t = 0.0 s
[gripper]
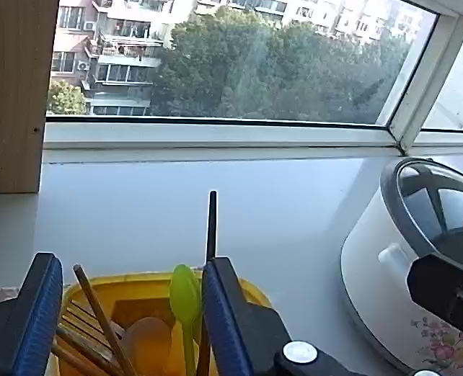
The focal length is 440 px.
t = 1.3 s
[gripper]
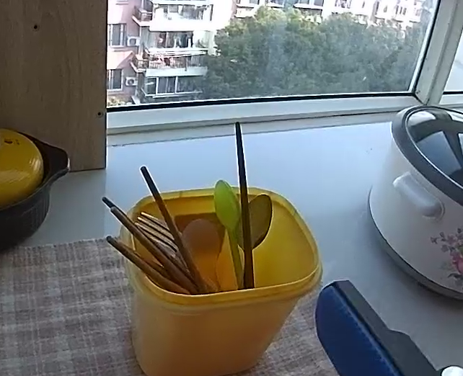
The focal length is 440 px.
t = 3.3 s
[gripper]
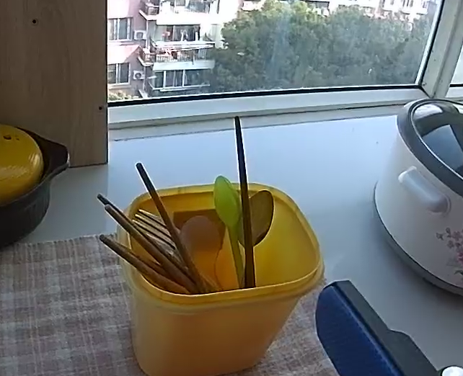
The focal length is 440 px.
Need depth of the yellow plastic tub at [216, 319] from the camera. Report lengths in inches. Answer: 11.7
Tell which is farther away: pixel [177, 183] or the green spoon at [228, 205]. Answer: pixel [177, 183]
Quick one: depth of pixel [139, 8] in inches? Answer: 24.5
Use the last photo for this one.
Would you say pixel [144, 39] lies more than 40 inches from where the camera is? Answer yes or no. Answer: No.
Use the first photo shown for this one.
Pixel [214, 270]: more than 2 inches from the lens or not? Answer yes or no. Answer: Yes.
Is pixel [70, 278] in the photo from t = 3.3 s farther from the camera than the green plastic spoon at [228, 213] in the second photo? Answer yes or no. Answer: Yes.
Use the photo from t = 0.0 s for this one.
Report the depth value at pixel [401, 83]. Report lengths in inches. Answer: 35.9
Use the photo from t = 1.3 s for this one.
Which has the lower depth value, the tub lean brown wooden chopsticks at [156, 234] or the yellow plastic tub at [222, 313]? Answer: yellow plastic tub
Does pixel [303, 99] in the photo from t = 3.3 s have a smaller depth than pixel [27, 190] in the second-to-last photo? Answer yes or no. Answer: No.
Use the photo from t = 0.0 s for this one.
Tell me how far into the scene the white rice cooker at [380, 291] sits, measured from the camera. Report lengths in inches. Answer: 17.4
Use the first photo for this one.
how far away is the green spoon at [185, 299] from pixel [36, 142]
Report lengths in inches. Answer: 11.3
